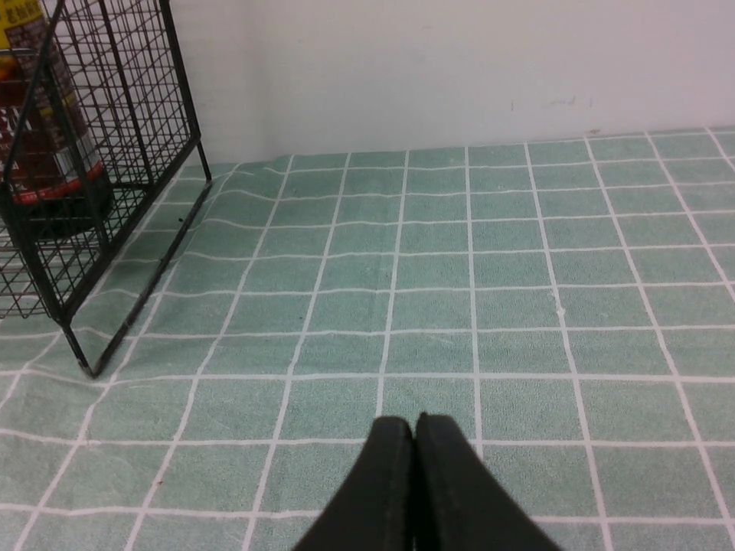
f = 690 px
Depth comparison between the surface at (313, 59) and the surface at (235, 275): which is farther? the surface at (313, 59)
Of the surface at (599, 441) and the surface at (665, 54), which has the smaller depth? the surface at (599, 441)
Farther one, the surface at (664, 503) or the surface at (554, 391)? the surface at (554, 391)
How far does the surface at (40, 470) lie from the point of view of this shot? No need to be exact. 13 inches
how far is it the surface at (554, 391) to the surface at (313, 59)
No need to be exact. 13 inches
